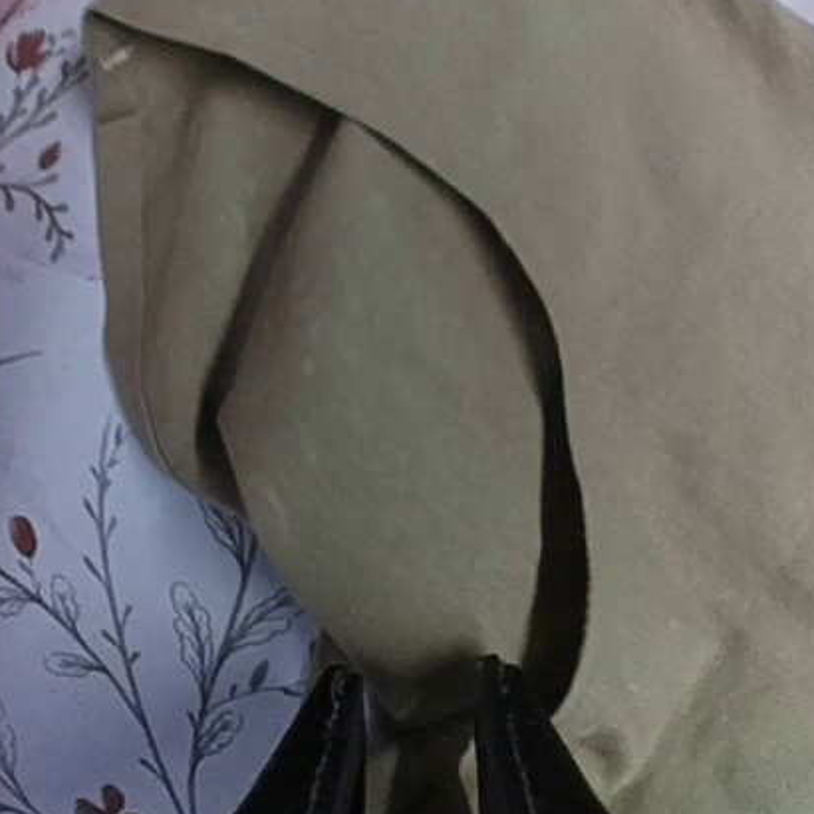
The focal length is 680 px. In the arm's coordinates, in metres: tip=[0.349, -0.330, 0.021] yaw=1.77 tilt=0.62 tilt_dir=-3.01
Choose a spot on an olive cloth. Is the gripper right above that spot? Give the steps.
Olive cloth: at (610, 350)
Spot straight below the gripper: (420, 670)
Offset right in the picture ≈ 0.034 m
Offset up in the picture ≈ 0.055 m
Picture right, in the arm's axes = (cos(yaw), sin(yaw)) = (cos(1.77), sin(1.77)) = (-0.198, 0.980)
Picture up, in the arm's axes = (-sin(yaw), cos(yaw)) = (-0.980, -0.198)
Move = offset right * picture right + offset up * picture up = 0.034 * (-0.198, 0.980) + 0.055 * (-0.980, -0.198) = (-0.061, 0.022) m
New position = tip + move = (0.349, -0.330) + (-0.061, 0.022) = (0.288, -0.308) m
Distance to move = sqrt((-0.061)^2 + 0.022^2) = 0.065 m
Lined up (within 0.02 m)? 0.065 >= 0.02, so no
